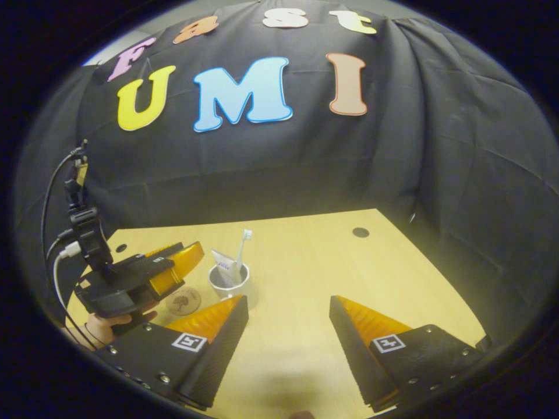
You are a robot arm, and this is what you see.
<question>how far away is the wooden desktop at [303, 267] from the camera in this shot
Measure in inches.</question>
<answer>16.5 in</answer>
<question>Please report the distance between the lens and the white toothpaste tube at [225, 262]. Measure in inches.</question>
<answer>11.0 in</answer>
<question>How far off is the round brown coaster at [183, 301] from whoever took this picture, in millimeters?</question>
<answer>320 mm</answer>
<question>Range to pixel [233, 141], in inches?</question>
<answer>24.0 in</answer>
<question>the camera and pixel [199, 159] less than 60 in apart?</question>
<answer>yes</answer>
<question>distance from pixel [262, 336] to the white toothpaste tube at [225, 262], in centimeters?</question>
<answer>16.8 cm</answer>
